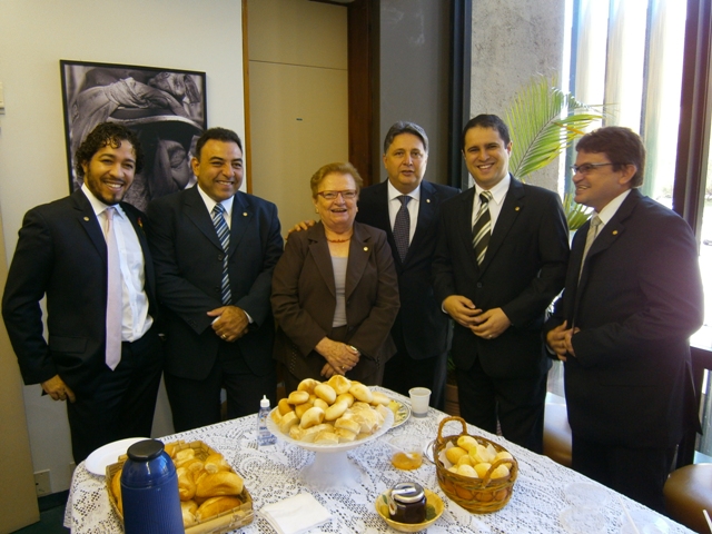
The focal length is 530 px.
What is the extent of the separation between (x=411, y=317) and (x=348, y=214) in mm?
660

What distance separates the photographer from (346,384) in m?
1.49

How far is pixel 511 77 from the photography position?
13.0ft

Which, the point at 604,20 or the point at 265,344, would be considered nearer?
the point at 265,344

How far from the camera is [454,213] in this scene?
8.21 feet

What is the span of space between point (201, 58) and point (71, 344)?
176cm

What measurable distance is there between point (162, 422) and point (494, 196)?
2.35 m

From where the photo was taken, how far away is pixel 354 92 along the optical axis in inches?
150

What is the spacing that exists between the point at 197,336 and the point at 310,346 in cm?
57

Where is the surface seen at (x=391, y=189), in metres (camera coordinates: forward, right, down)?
(2.78, 0.18, -0.41)

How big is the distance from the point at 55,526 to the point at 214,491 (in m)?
2.02

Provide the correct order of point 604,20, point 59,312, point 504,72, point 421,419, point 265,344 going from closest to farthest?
1. point 421,419
2. point 59,312
3. point 265,344
4. point 604,20
5. point 504,72

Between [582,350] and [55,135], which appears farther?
[55,135]

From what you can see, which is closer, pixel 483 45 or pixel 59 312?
pixel 59 312

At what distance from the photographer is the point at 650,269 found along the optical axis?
5.98 feet

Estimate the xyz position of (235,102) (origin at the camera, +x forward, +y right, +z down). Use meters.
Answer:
(3.16, -0.72, -0.98)

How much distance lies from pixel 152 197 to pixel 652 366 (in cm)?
259

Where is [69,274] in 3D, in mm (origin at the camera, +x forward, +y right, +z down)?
(2188, -1181, 30)

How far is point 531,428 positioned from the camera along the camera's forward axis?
238 centimetres

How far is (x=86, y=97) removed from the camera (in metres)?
2.75

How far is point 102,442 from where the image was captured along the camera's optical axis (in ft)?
7.53

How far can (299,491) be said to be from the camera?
1.44 m

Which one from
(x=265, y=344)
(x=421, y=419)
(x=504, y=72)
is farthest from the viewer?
(x=504, y=72)
